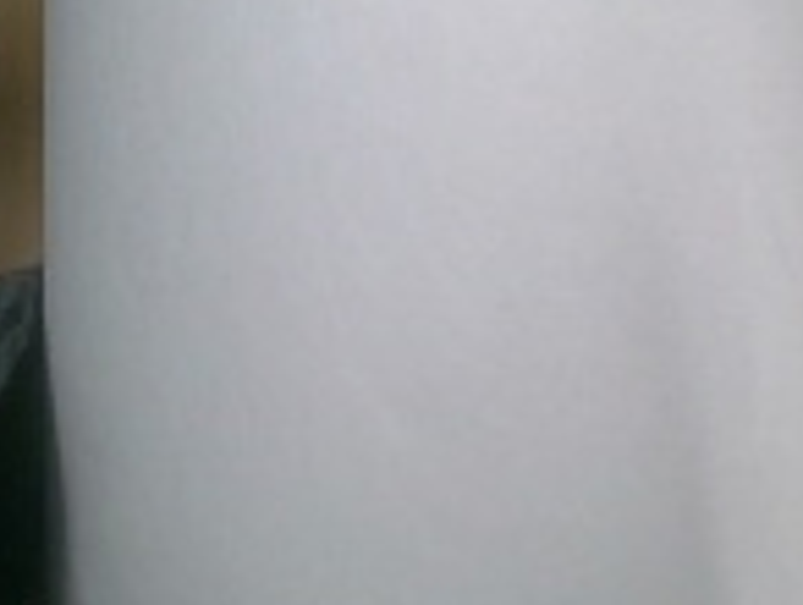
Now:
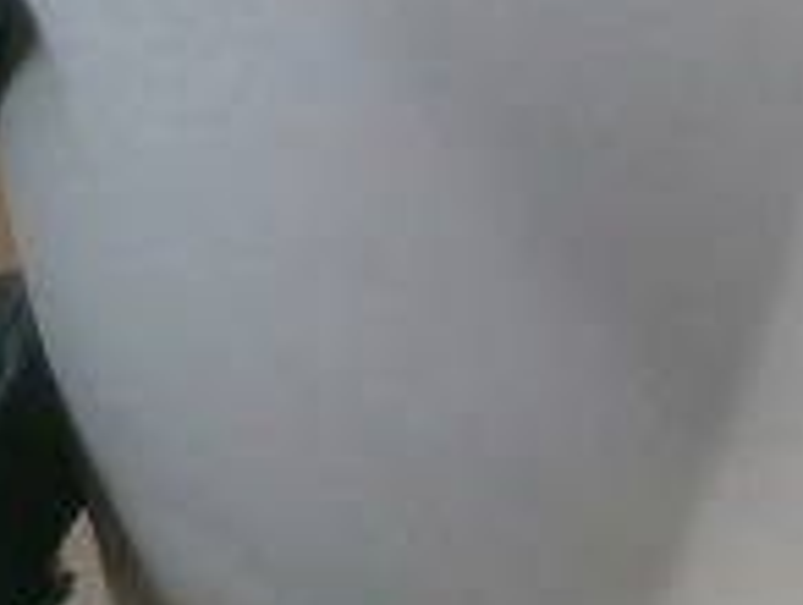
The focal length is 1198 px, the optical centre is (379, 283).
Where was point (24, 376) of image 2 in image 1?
on the gripper
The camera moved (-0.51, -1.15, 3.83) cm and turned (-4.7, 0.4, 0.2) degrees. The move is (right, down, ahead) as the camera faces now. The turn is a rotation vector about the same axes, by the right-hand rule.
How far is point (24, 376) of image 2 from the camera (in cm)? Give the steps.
In image 1: it moves with the camera, so can't triangulate
Estimated depth ≈ 8.2 cm
